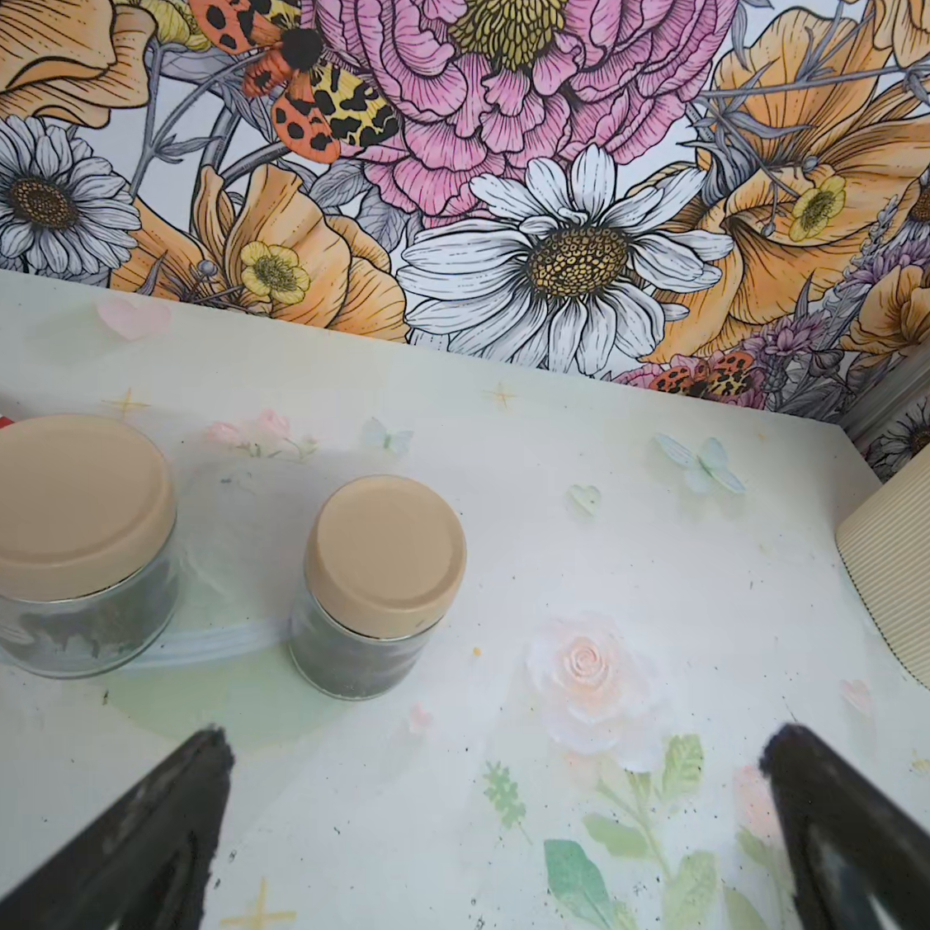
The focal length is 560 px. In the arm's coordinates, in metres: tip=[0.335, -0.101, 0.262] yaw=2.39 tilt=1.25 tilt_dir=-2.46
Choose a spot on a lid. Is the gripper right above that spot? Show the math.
Lid: at (59, 511)
Spot straight below the gripper: (312, 919)
Gap right in the image ≈ -0.147 m
Gap up in the image ≈ 0.116 m
Image right, in the arm's axes = (cos(yaw), sin(yaw)) = (cos(2.39), sin(2.39)) = (-0.731, 0.683)
Image up, in the arm's axes = (-sin(yaw), cos(yaw)) = (-0.683, -0.731)
Move = gap right × image right + gap up × image up = -0.147 × (-0.731, 0.683) + 0.116 × (-0.683, -0.731) = (0.028, -0.185) m
Goal = tip + move = (0.335, -0.101) + (0.028, -0.185) = (0.363, -0.286) m
Length of the move = √(0.028² + (-0.185)²) = 0.187 m
Lined up (within 0.02 m)? 0.187 ≥ 0.02, so no
